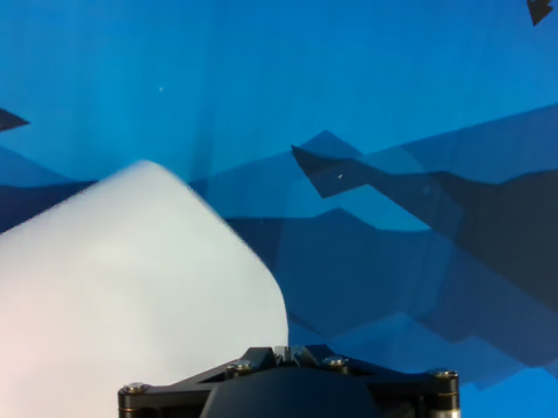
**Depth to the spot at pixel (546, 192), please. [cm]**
49.5

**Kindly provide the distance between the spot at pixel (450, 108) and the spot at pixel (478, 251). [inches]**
5.7

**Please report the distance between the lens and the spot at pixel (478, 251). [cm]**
49.6

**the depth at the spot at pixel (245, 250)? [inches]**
16.7

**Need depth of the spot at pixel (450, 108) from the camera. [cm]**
43.6

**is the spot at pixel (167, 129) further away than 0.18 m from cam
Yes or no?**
Yes

